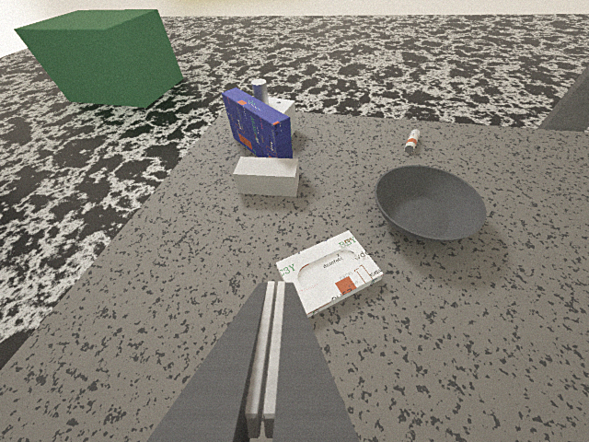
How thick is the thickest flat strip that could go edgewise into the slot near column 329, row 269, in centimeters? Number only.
3

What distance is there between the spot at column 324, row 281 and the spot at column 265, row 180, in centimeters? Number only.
15

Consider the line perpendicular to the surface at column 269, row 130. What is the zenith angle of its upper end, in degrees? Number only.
90

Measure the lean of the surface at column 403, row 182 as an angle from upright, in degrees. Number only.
37

